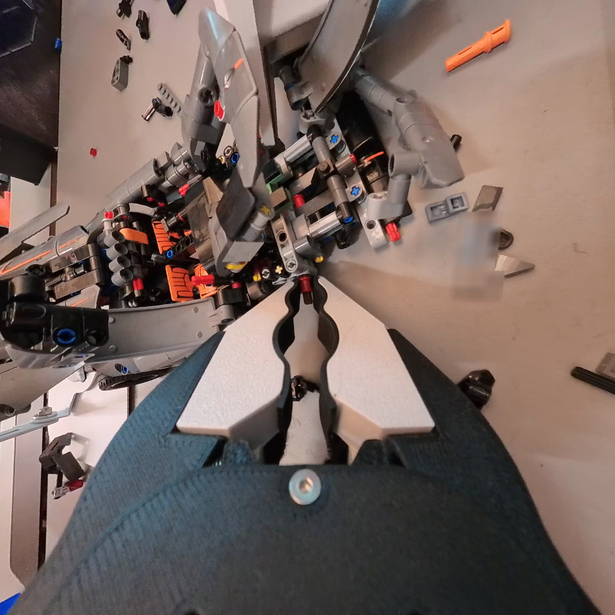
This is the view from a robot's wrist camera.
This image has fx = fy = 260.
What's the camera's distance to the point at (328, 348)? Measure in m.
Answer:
The distance from the camera to the point at (328, 348) is 0.105m.
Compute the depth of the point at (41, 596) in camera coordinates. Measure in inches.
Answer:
The distance between the lens and the point at (41, 596) is 1.6in.
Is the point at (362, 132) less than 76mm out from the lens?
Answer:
no
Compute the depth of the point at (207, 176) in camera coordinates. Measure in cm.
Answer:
The point at (207, 176) sits 14.4cm from the camera.
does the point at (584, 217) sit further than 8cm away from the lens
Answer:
yes
